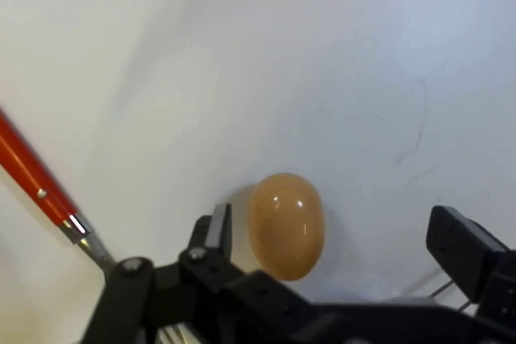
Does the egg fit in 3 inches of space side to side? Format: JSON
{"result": true}

